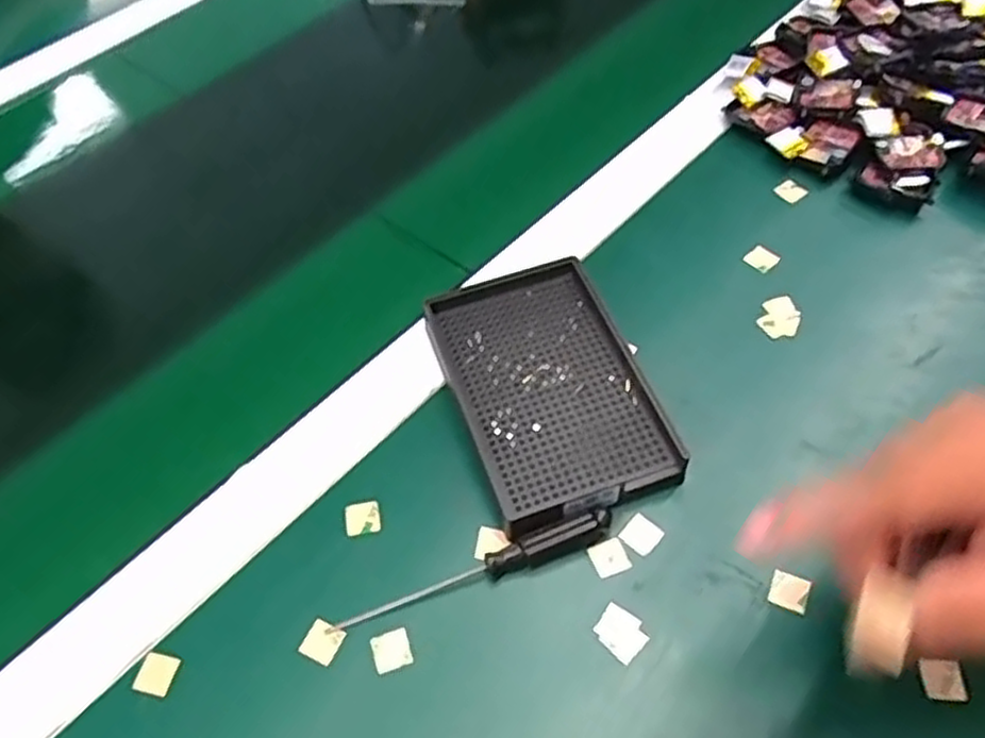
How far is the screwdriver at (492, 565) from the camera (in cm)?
34.3
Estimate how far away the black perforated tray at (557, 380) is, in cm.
39.4
